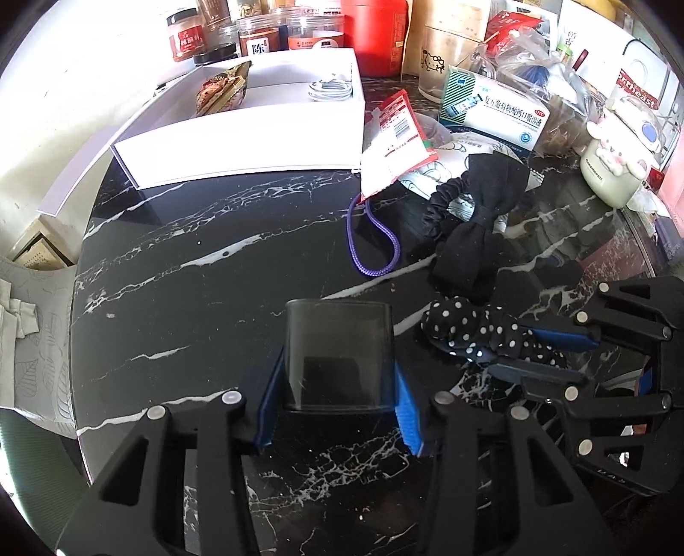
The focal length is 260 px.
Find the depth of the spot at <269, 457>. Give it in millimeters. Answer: The camera is 103 millimeters from the spot at <269, 457>.
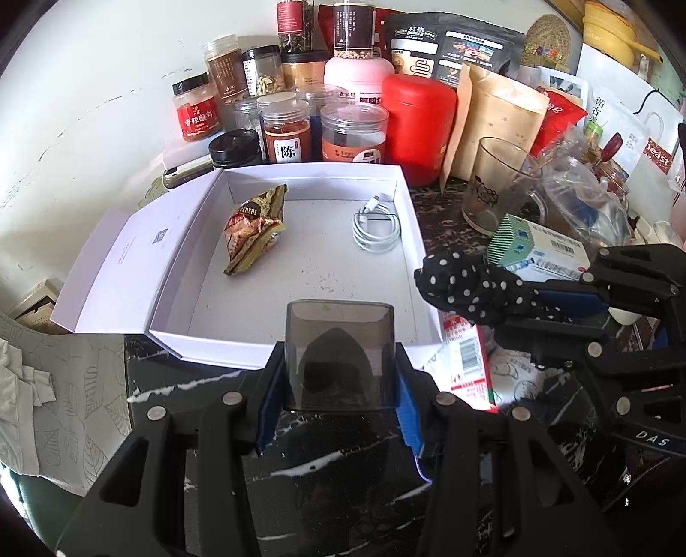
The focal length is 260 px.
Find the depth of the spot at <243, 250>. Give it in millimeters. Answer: The camera is 254 millimeters from the spot at <243, 250>.
